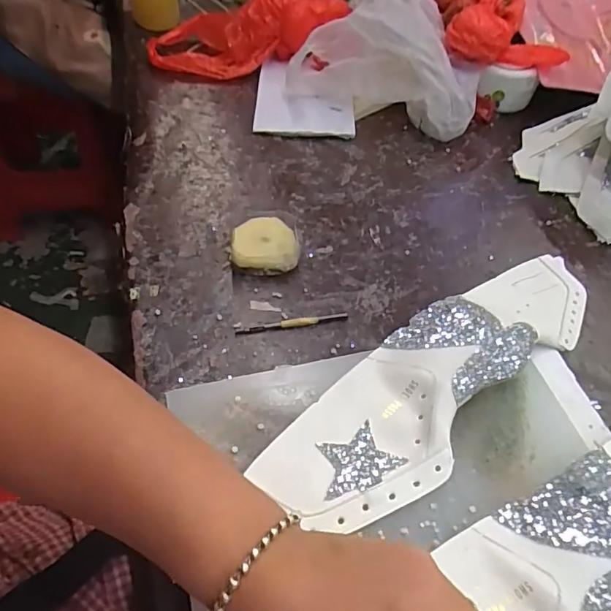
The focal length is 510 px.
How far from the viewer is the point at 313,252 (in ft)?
1.652

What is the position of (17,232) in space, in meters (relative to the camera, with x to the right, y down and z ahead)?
(-0.867, -0.221, 1.523)

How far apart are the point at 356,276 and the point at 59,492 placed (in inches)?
12.42

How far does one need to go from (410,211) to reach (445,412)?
286 millimetres

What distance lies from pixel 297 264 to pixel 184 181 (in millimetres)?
173

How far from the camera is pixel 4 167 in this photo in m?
1.442

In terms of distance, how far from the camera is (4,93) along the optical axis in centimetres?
121.3

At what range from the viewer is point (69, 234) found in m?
1.467

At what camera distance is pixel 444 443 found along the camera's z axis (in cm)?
32.6

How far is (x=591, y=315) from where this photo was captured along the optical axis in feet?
1.565

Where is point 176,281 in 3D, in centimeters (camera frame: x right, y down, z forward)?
(-11.9, -2.2, 46.5)

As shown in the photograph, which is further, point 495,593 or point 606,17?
point 606,17

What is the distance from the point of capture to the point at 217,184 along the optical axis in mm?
557

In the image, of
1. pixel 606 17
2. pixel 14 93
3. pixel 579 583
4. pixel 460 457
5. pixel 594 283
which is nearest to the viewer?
pixel 579 583

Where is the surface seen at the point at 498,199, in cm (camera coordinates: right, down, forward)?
(22.3, -12.3, 58.3)

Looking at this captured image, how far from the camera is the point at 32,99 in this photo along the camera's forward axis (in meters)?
1.189

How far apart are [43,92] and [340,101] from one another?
82.6 centimetres

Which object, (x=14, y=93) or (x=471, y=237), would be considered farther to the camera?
(x=14, y=93)

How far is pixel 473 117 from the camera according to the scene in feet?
2.162

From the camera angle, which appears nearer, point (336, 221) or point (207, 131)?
point (336, 221)

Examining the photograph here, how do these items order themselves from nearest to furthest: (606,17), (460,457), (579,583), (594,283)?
(579,583)
(460,457)
(594,283)
(606,17)

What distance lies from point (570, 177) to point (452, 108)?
6.30 inches

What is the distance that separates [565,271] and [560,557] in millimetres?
319
